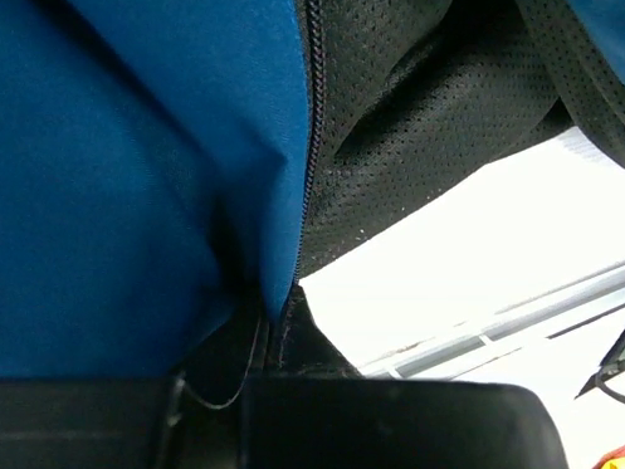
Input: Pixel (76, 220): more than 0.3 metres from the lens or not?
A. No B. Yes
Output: A
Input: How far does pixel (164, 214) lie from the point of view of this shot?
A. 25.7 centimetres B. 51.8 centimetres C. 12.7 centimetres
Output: C
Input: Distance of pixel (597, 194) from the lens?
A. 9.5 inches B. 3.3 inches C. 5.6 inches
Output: A
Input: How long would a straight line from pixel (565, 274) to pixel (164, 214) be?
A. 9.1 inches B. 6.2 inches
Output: A
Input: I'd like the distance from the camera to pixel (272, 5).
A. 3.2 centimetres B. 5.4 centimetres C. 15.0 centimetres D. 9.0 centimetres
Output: D
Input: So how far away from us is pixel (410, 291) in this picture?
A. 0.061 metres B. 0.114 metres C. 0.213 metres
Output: C
